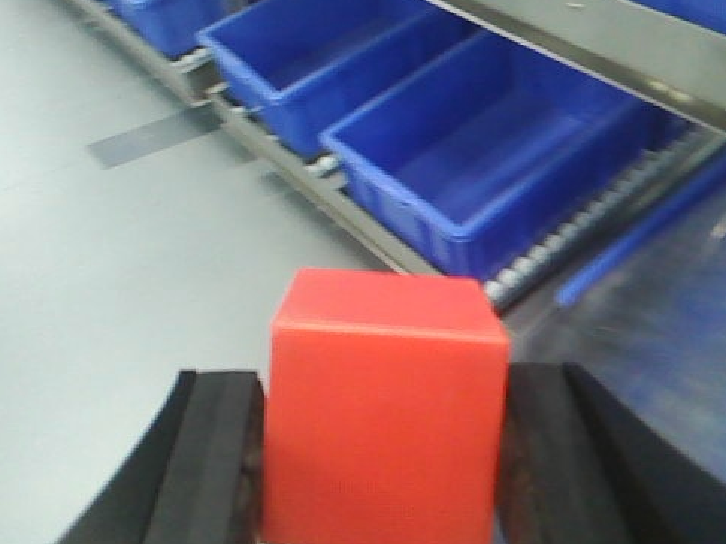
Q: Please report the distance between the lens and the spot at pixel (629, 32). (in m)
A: about 0.654 meters
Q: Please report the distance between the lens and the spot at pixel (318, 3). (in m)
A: about 1.591 meters
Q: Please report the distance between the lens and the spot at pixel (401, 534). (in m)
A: about 0.126 meters
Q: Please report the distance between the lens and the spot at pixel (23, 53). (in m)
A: about 2.246 meters
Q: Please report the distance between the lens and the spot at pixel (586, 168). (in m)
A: about 1.141 meters
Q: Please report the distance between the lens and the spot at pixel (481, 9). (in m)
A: about 0.806 meters
